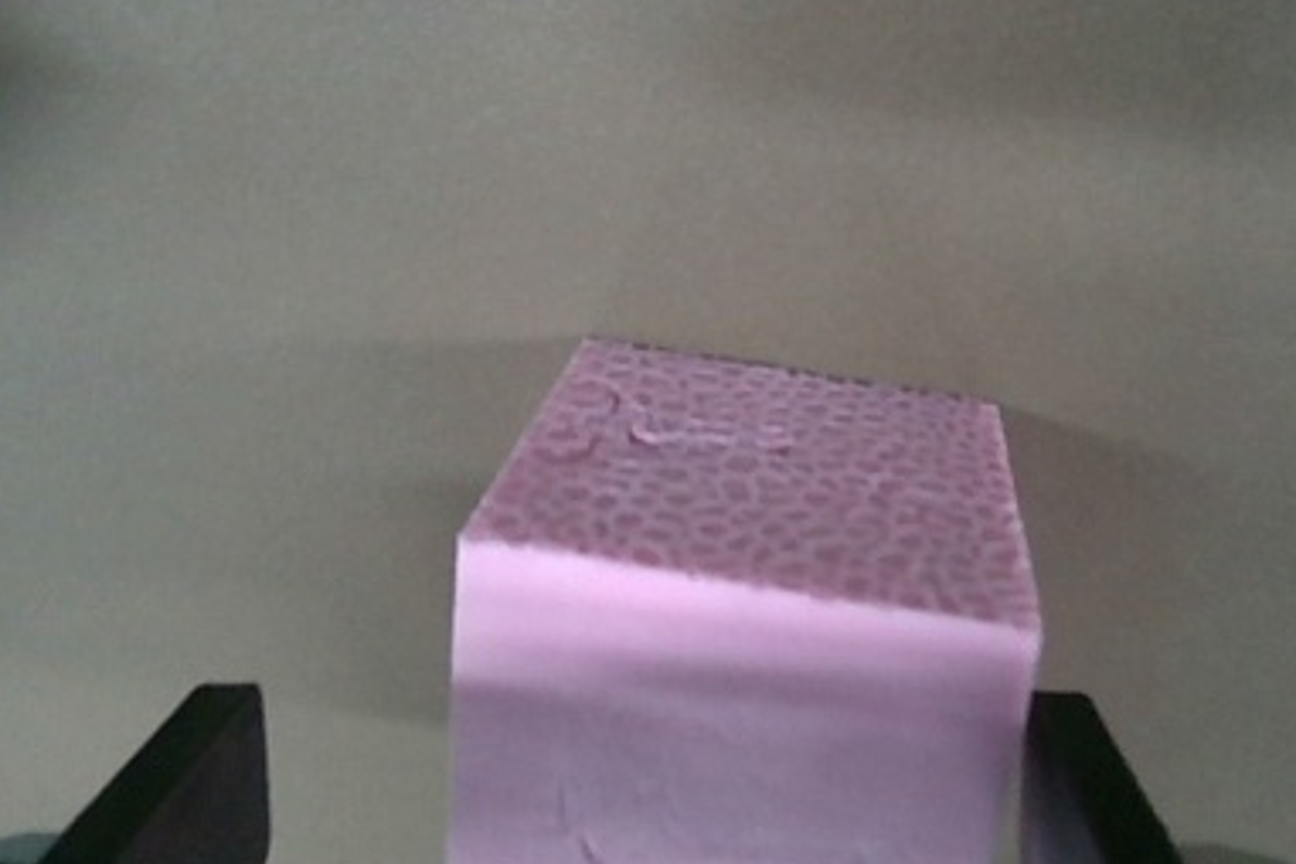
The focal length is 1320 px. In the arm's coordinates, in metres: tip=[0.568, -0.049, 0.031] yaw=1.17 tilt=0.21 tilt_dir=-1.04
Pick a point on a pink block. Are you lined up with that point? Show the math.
Pink block: at (743, 719)
Going straight down, the gripper lands at: (642, 767)
Error right in the picture ≈ 0.016 m
Error up in the picture ≈ 0.022 m
Picture right, in the arm's axes = (cos(yaw), sin(yaw)) = (cos(1.17), sin(1.17)) = (0.390, 0.921)
Picture up, in the arm's axes = (-sin(yaw), cos(yaw)) = (-0.921, 0.390)
Move = error right * picture right + error up * picture up = 0.016 * (0.390, 0.921) + 0.022 * (-0.921, 0.390) = (-0.014, 0.023) m
Goal = tip + move = (0.568, -0.049) + (-0.014, 0.023) = (0.554, -0.026) m
Distance to move = sqrt((-0.014)^2 + 0.023^2) = 0.027 m
Lined up (within 0.02 m)? 0.027 >= 0.02, so no
